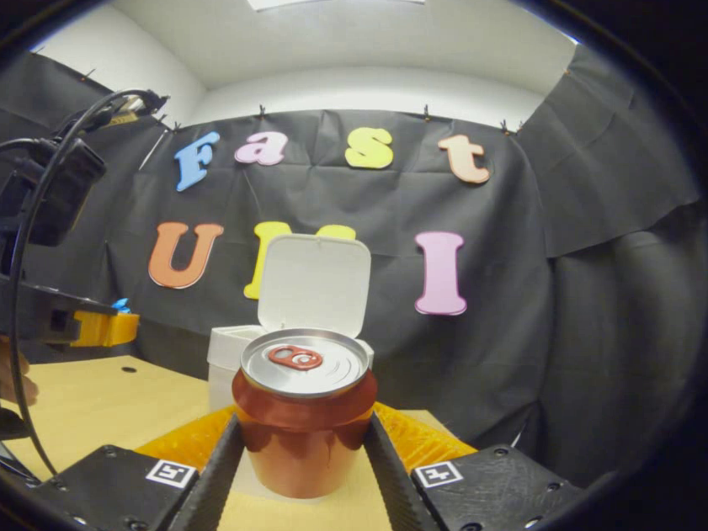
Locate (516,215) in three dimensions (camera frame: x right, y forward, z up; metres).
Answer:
(0.642, 0.888, 0.233)

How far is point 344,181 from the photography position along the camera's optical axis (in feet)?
3.251

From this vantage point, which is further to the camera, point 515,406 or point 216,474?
point 515,406

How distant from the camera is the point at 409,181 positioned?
976 millimetres

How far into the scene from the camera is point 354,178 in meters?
0.992

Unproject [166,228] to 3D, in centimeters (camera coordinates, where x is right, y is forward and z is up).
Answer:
(-76.7, 90.7, 19.6)

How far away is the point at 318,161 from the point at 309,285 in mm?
764

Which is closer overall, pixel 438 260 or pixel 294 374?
pixel 294 374

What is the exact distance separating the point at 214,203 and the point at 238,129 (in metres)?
0.518

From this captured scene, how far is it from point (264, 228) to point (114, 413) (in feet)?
2.701

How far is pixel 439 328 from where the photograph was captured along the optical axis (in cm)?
80.8

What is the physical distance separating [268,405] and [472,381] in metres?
0.888

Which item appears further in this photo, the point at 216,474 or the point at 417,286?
the point at 417,286

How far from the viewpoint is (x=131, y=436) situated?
276 mm

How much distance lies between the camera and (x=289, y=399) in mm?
86

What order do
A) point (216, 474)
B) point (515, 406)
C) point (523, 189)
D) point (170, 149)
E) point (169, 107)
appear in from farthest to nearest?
point (169, 107) > point (170, 149) > point (523, 189) > point (515, 406) > point (216, 474)

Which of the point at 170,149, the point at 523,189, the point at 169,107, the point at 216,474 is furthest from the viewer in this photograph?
the point at 169,107

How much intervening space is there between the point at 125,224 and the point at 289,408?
4.263ft

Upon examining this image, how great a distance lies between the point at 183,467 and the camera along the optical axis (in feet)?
0.159

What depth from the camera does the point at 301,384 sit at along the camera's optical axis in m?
0.090

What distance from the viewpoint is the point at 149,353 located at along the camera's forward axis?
755 millimetres

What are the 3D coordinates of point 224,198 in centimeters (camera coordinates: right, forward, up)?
(-50.9, 96.1, 32.2)

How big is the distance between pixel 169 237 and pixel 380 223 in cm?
83.0
